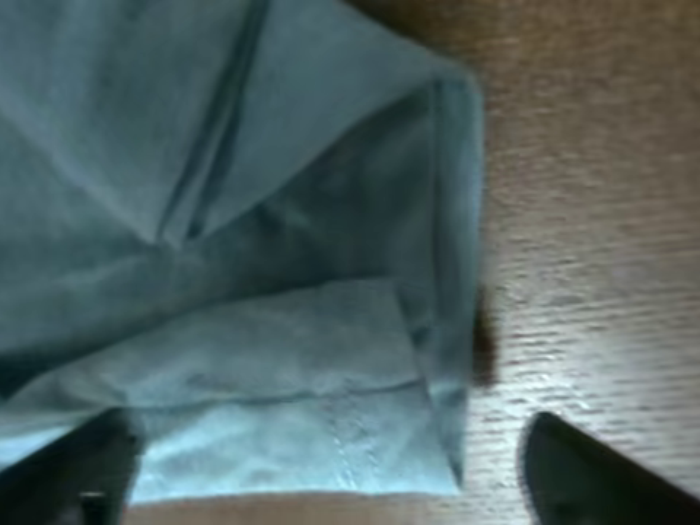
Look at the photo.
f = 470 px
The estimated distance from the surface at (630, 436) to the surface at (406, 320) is 6.6cm.
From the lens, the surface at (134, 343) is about 9.7cm away.
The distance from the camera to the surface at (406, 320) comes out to 9.6cm.
